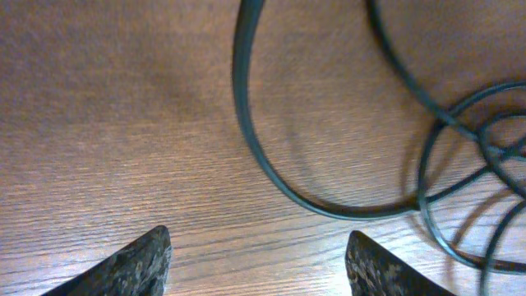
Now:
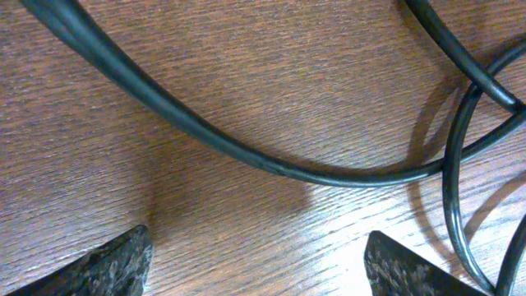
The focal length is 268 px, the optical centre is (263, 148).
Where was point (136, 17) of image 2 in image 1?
[348, 51]
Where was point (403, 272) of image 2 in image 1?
on the gripper
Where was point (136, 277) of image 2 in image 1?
on the gripper
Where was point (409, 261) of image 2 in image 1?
on the gripper
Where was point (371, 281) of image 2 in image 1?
on the gripper
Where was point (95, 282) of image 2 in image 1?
on the gripper
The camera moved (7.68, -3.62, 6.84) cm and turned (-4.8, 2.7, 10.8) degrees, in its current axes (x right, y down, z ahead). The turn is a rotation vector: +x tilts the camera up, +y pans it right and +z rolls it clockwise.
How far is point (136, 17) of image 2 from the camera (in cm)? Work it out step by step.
In image 1: (348, 51)
Lens distortion: small
Without the rotation = (348, 51) rotated by (4.8, -2.7, -10.8) degrees = (315, 13)
Parallax in x = 315 - 136 = 179 px
Pixels from centre = 315 - 263 = 52 px
Depth = (focal length * move right - pixels from centre * move ahead) / parallax = (268 * 7.68 - 52 * 6.84) / 179 = (2058.24 - 355.68) / 179 = 1702.56 / 179 = 9.5 cm
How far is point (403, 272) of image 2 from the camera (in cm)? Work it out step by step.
In image 1: it moves with the camera, so can't triangulate
Depth by eye: about 7.4 cm
